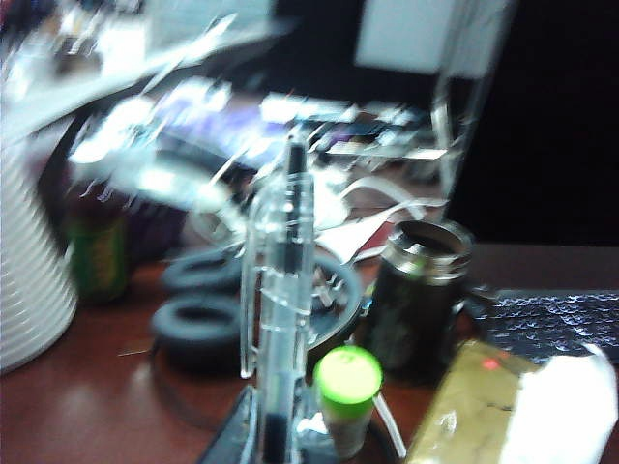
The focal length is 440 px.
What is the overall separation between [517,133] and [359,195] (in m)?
0.442

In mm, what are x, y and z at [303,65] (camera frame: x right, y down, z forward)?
(-25, -343, 915)

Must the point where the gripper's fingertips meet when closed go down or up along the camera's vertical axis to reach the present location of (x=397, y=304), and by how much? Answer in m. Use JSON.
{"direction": "down", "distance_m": 0.032}

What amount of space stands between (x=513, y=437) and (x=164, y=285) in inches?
14.12

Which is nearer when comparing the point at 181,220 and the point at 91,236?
the point at 91,236

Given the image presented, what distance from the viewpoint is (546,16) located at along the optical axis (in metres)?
0.361

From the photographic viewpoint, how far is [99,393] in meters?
0.401

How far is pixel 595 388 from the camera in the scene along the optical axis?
0.961 feet

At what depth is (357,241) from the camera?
695mm

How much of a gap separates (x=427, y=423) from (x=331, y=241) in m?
0.396

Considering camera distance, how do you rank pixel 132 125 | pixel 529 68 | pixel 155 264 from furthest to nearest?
pixel 132 125, pixel 155 264, pixel 529 68

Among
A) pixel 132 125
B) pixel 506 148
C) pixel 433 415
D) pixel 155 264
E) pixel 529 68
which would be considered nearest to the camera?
pixel 433 415

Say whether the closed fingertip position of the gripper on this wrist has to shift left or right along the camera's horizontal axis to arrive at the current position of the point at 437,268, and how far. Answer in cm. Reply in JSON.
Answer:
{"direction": "right", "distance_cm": 11.8}

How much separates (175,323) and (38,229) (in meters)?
0.163

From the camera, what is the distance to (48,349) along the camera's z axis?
43.9 centimetres

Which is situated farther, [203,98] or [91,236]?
[203,98]

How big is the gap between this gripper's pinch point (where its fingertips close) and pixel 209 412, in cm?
34.1

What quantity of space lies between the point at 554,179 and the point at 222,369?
38.7 centimetres

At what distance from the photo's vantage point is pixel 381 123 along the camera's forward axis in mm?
1005

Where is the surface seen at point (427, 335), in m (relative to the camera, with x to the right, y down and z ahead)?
(0.108, 0.102, 0.426)

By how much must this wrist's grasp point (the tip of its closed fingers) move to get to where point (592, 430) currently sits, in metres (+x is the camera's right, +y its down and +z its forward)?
(0.170, 0.079, 0.159)

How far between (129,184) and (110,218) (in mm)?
96

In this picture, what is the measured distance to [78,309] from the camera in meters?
0.493

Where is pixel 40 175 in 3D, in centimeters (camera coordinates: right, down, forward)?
(-29.0, -5.8, 46.6)

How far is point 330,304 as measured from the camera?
514 mm

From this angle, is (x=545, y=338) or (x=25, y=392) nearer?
(x=25, y=392)

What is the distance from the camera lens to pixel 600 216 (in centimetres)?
48.2
